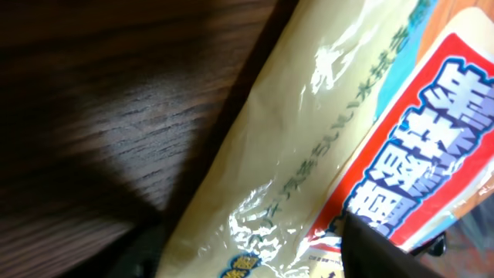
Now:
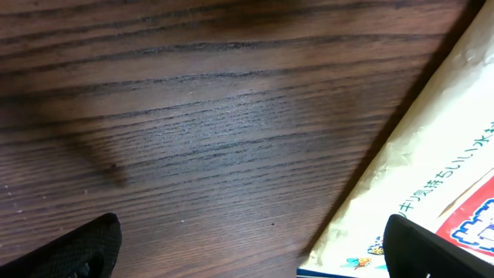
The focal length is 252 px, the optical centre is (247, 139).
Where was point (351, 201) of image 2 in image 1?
[216, 216]
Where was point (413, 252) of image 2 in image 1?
on the gripper
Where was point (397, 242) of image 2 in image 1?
on the gripper
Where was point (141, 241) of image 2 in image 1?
out of view
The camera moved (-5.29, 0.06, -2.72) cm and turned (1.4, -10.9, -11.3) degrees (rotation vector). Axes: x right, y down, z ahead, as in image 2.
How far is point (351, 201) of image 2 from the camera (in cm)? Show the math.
In image 1: (216, 216)
Lens distortion: small
Corrected for the turn = (216, 216) rotated by (-1.4, 10.9, 11.3) degrees = (249, 219)
Parallax in x = 249 - 351 = -102 px
Pixels from centre = 249 - 247 = 2 px
Depth = (focal length × move right - pixels from centre × move ahead) / parallax = (252 × (-5.29) - 2 × (-2.72)) / (-102) = (-1333.08 - (-5.44)) / (-102) = -1327.64 / (-102) = 13.0 cm
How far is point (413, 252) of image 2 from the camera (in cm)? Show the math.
In image 1: it moves with the camera, so can't triangulate
Depth ≈ 7.2 cm
